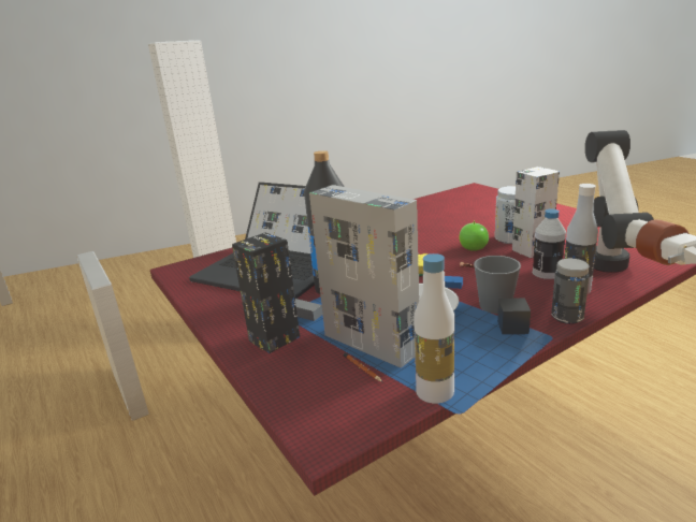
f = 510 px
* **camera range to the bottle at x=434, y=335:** 73 cm
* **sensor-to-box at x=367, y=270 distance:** 84 cm
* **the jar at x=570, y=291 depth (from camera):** 92 cm
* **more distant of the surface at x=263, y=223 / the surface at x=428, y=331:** the surface at x=263, y=223
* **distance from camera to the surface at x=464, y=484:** 145 cm
